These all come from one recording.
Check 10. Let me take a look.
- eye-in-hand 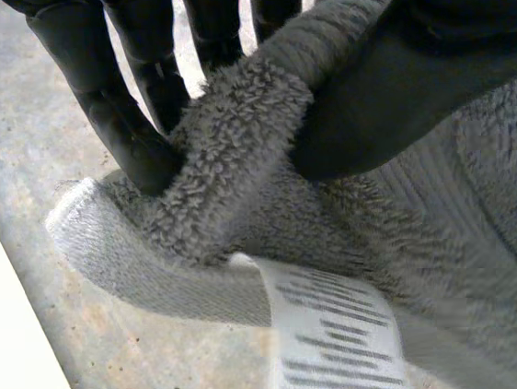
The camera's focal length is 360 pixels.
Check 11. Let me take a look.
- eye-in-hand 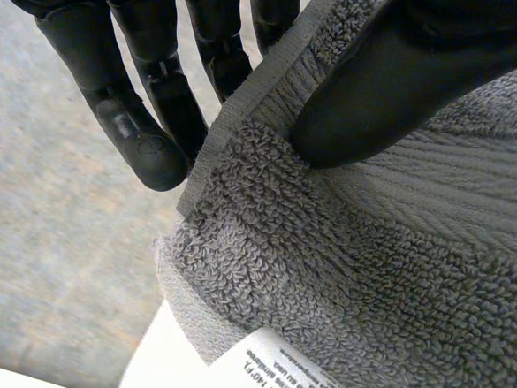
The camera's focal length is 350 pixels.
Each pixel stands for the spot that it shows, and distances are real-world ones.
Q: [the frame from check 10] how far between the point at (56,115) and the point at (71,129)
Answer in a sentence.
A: The 3D distance between the point at (56,115) and the point at (71,129) comes to 51 millimetres.
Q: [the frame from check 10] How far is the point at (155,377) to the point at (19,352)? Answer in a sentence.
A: The 3D distance between the point at (155,377) and the point at (19,352) comes to 211 millimetres.
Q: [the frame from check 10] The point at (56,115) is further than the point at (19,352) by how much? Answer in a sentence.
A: The front-to-back separation from the point at (19,352) back to the point at (56,115) is 176 millimetres.
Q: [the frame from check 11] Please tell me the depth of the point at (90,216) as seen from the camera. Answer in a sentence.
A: The camera depth at the point at (90,216) is 496 millimetres.
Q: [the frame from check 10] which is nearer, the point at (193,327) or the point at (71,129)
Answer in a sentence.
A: Measured from the camera, the closer of the point at (193,327) and the point at (71,129) is the point at (193,327).
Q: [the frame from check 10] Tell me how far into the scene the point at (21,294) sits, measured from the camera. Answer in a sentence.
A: Relative to the camera, the point at (21,294) sits at a depth of 581 millimetres.
